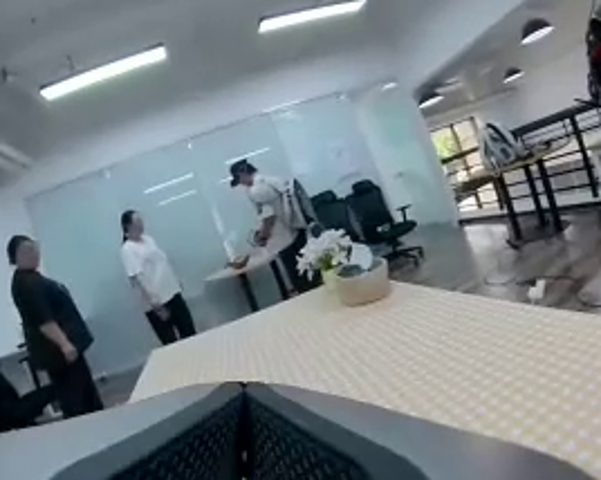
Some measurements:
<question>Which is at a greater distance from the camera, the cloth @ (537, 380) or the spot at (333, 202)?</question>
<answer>My answer is the spot at (333, 202).</answer>
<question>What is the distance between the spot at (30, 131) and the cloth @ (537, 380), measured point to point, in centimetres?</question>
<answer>I'd say 473.4 centimetres.</answer>
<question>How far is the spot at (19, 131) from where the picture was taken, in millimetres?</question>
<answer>It's 3121 millimetres away.</answer>
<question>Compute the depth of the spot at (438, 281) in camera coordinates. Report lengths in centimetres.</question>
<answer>Its depth is about 288.6 centimetres.</answer>
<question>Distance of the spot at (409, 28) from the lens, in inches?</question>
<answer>It's 159.5 inches away.</answer>
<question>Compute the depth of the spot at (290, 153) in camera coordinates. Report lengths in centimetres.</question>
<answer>404.7 centimetres from the camera.</answer>
